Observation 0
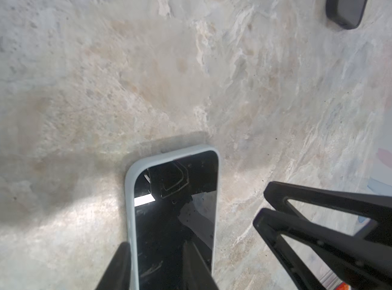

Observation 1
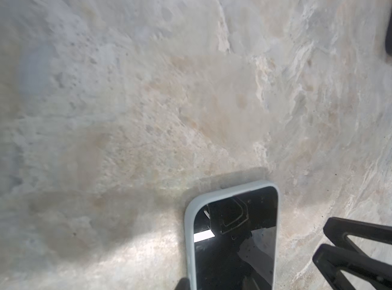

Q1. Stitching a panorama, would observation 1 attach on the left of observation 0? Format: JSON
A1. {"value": "yes"}

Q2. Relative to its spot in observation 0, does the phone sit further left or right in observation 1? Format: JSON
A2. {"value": "right"}

